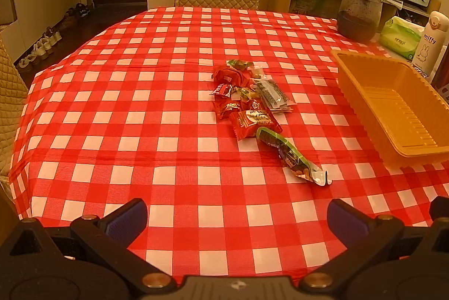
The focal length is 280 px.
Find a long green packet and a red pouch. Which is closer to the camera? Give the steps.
Long green packet: pixel (301, 167), depth ≈ 33.6 cm
Red pouch: pixel (245, 122), depth ≈ 38.1 cm
Comparison: 33.6 < 38.1
Closer: long green packet
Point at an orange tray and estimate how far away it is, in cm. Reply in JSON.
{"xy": [412, 127], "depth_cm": 45.5}
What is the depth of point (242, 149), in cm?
37.5
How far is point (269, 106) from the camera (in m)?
0.429
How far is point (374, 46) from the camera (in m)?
0.714
